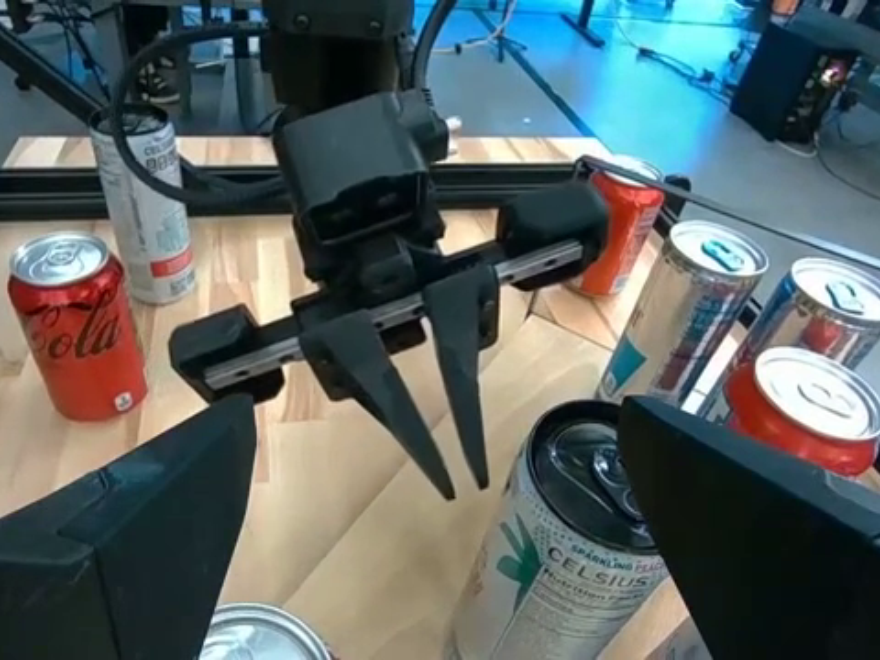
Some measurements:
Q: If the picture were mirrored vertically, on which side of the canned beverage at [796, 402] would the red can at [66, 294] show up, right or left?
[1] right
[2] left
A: [2] left
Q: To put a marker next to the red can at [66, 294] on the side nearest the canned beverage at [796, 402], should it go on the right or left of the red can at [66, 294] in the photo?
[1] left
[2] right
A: [2] right
